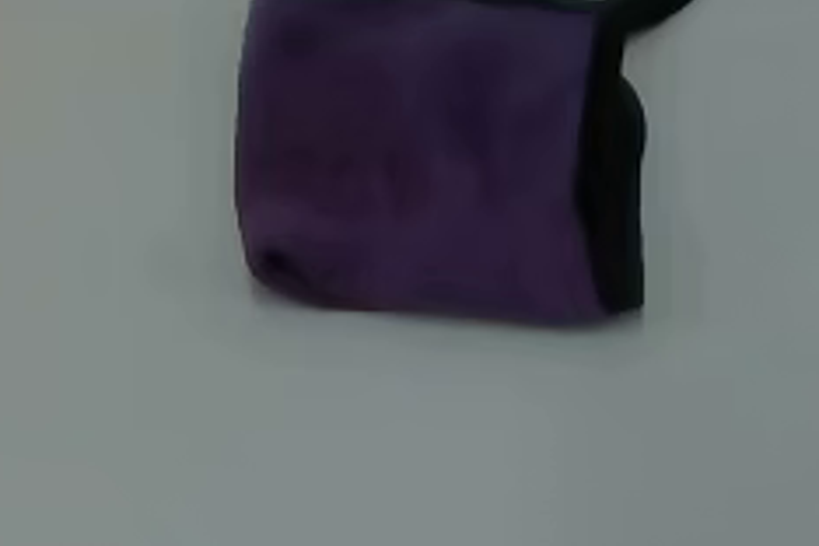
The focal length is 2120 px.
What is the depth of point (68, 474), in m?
0.541
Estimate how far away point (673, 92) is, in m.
0.609
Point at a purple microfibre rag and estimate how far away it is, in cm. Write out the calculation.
Position in the image: (442, 138)
Opposite edges: (239, 136), (642, 136)
Size in pixels = 642 - 239 = 403 px
Real size ≈ 10.9 cm
Distance = focal length · real size / size in pixels = 2120 · 10.9 / 403 = 57.3 cm
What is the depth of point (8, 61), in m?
0.609
